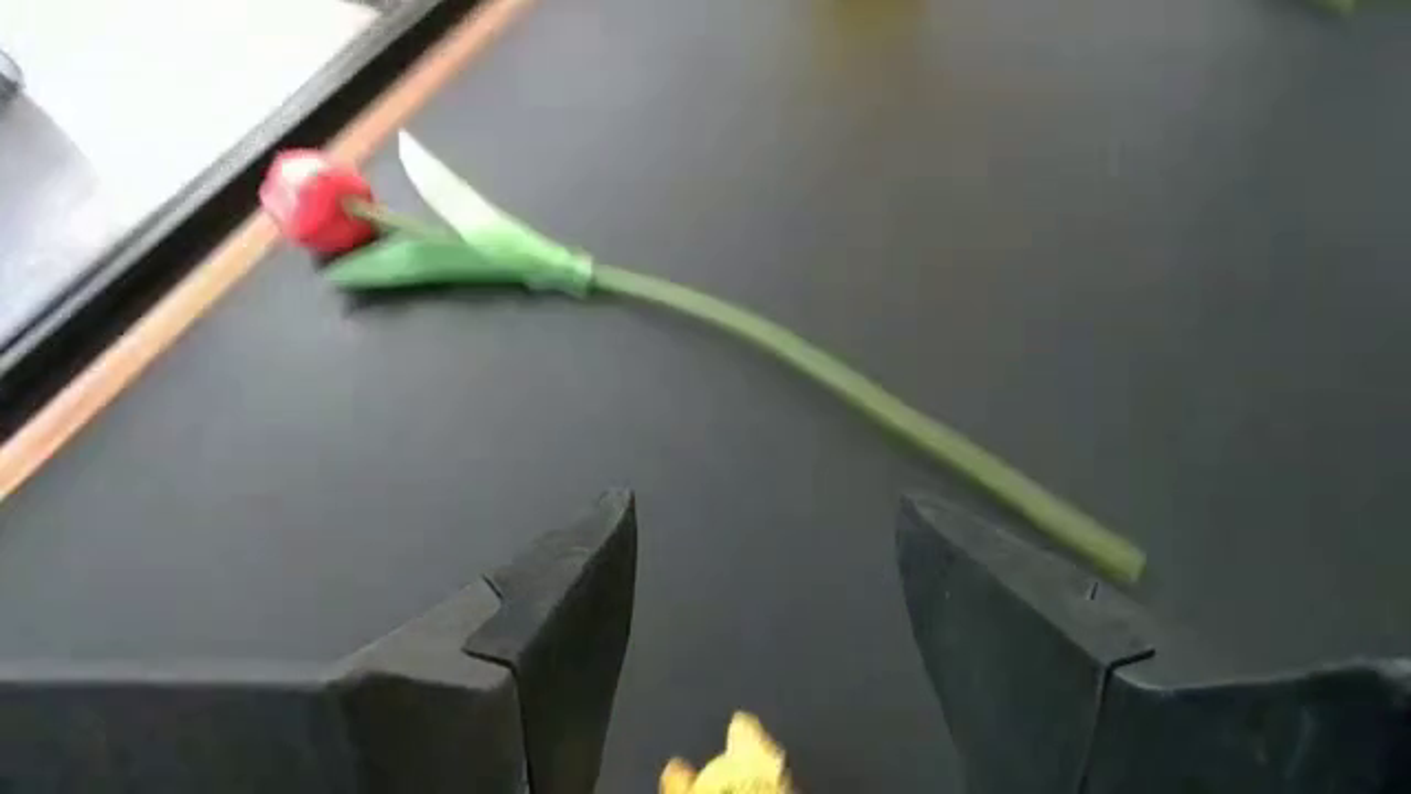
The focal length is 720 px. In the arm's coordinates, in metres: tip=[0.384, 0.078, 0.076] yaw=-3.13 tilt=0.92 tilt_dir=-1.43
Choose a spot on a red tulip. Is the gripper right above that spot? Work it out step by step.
Red tulip: at (316, 199)
Where the gripper would land: (810, 653)
Gap right in the picture ≈ -0.164 m
Gap up in the picture ≈ 0.159 m
Picture right, in the arm's axes = (cos(yaw), sin(yaw)) = (cos(-3.13), sin(-3.13)) = (-1.000, -0.012)
Picture up, in the arm's axes = (-sin(yaw), cos(yaw)) = (0.012, -1.000)
Move = gap right × picture right + gap up × picture up = -0.164 × (-1.000, -0.012) + 0.159 × (0.012, -1.000) = (0.166, -0.157) m
Goal = tip + move = (0.384, 0.078) + (0.166, -0.157) = (0.550, -0.079) m
Distance to move = √(0.166² + (-0.157)²) = 0.228 m
Lined up (within 0.02 m)? 0.228 ≥ 0.02, so no
